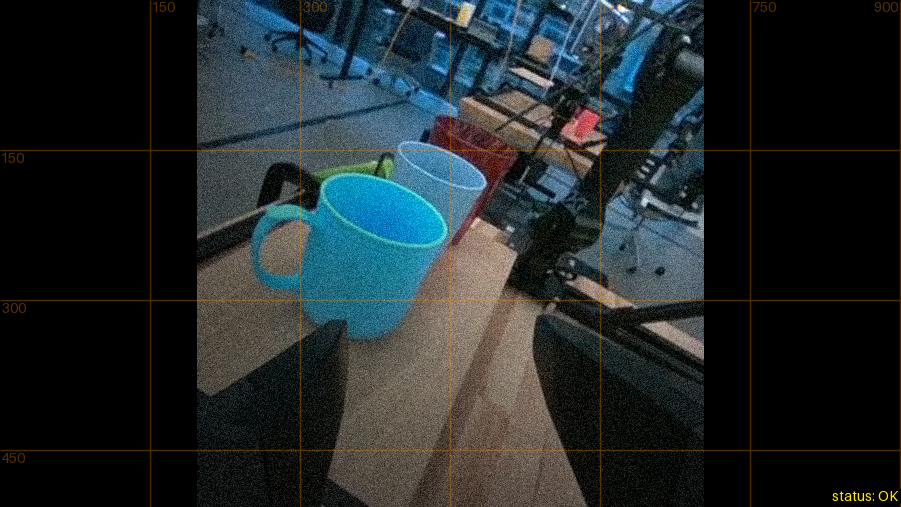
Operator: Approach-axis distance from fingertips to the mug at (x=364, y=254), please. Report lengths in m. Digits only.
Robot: 0.159
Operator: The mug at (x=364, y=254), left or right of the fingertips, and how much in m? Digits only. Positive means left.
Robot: 0.031
